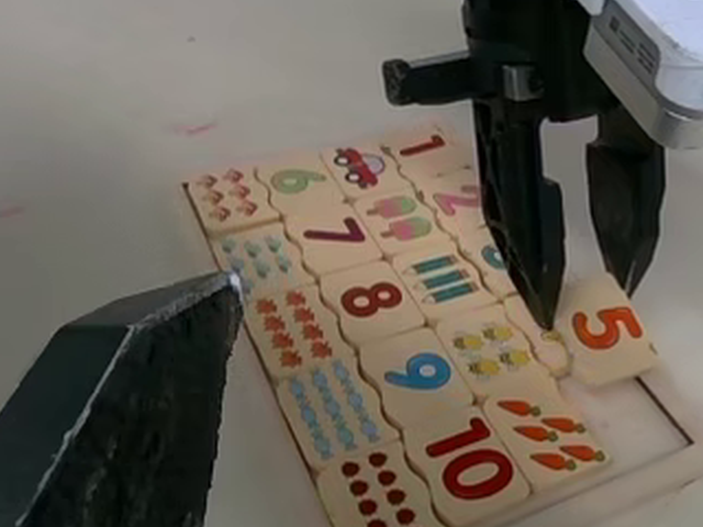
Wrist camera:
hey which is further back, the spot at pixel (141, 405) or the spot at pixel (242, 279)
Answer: the spot at pixel (242, 279)
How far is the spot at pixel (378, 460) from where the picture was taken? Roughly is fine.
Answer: 25 centimeters
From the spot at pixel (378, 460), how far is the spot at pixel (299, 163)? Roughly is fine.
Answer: 15 centimeters
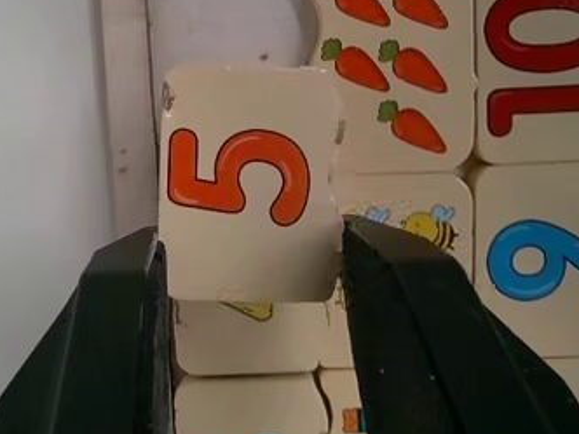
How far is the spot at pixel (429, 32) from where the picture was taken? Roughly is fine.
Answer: 12 centimeters
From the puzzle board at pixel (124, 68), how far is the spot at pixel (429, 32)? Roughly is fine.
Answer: 5 centimeters
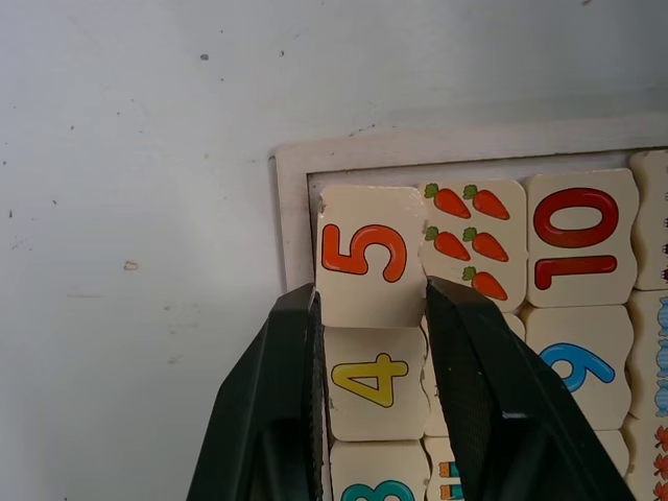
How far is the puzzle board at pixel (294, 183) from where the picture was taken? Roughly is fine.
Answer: 11 centimeters
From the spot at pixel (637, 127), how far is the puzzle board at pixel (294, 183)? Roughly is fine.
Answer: 9 centimeters
